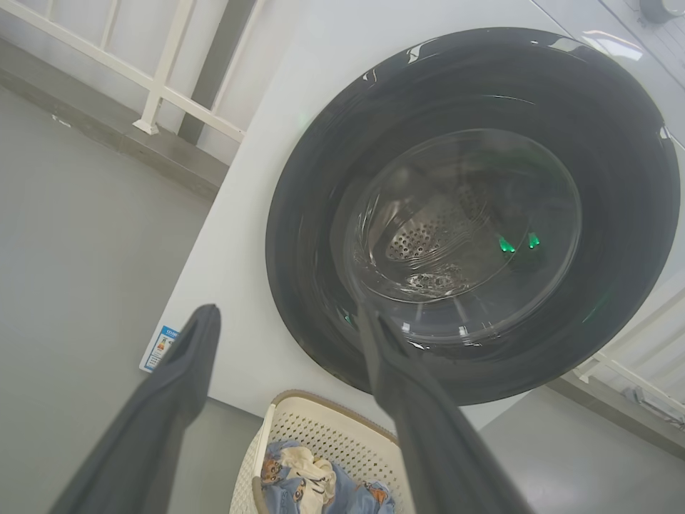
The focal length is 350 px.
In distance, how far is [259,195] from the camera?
42.6 centimetres

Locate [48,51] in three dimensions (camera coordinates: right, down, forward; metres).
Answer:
(-1.062, -0.753, 1.148)

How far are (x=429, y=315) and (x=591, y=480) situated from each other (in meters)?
1.201

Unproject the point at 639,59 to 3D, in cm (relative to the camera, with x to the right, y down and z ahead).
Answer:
(31.4, -20.9, 40.1)

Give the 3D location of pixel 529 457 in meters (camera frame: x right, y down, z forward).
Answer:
(0.583, 0.627, 1.114)

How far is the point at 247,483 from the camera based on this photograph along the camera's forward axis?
42.9 centimetres

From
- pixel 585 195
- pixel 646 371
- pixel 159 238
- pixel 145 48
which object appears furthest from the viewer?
pixel 646 371

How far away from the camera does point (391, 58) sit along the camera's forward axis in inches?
13.93

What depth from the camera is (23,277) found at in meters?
0.573

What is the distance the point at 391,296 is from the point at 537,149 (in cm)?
26.6

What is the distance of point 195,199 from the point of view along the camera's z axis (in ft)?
3.905

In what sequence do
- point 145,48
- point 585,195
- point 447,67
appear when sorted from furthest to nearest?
point 145,48
point 585,195
point 447,67

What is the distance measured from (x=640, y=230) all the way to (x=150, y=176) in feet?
4.071

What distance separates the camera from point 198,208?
1149 mm

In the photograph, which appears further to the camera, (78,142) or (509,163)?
(78,142)

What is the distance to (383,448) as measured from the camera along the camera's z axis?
61.8 cm

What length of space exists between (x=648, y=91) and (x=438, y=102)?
241mm

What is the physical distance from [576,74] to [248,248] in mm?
394

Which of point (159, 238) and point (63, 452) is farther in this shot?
point (159, 238)

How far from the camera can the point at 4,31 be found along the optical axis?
3.602 ft

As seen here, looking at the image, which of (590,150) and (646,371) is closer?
(590,150)

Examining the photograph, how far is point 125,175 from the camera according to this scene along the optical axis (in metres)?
1.047

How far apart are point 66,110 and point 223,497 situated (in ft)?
4.125
